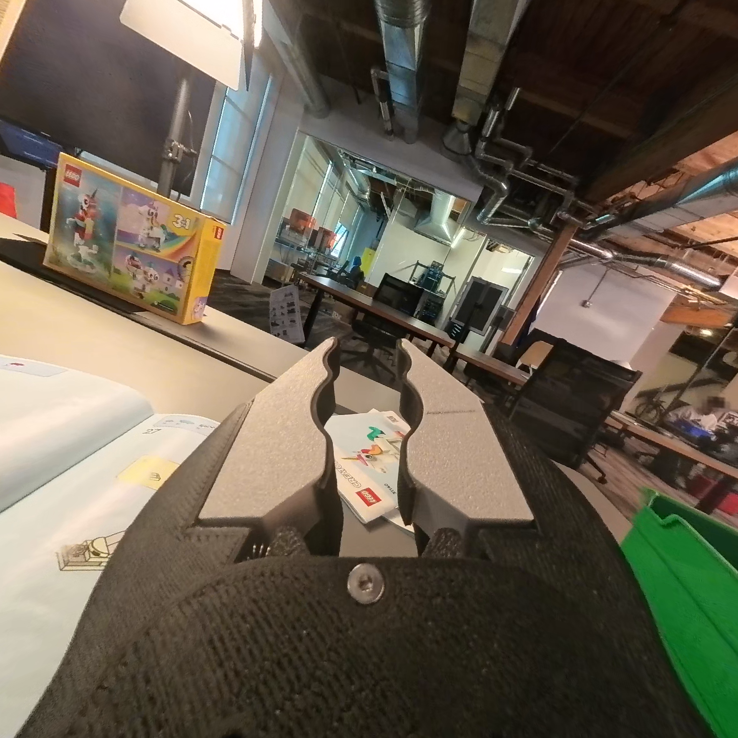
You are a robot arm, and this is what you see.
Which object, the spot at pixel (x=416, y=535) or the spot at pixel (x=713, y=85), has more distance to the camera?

The spot at pixel (x=713, y=85) is the farther one.

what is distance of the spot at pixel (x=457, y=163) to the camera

I'd estimate 14.6 feet.

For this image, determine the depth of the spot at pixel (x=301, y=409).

It's 0.3 feet away.

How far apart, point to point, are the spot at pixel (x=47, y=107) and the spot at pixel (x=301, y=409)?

Just about 6.3 feet.

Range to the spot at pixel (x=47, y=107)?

Around 3.9 feet.

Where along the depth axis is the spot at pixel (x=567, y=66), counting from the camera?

It's roughly 10.0 feet from the lens.

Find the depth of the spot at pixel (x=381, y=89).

Its depth is about 12.5 feet.

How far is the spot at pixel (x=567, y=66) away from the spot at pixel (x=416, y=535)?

I'd say 15.2 feet.

